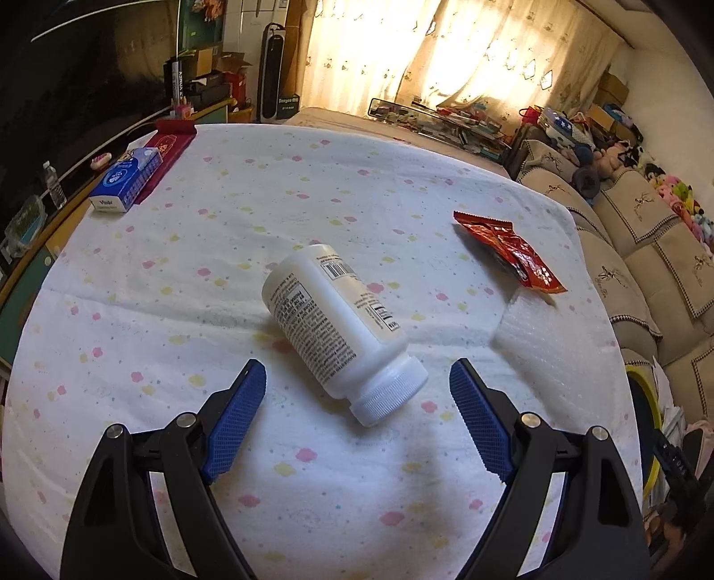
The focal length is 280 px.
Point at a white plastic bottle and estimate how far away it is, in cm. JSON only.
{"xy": [338, 326], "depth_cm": 11.3}
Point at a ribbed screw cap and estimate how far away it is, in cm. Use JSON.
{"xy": [388, 397], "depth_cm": 10.6}
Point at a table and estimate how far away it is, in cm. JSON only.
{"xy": [223, 250], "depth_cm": 18.3}
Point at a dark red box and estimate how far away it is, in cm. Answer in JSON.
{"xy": [167, 151], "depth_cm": 23.0}
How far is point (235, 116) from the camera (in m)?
1.669
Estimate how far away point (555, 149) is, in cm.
151.1
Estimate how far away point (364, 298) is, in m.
0.124
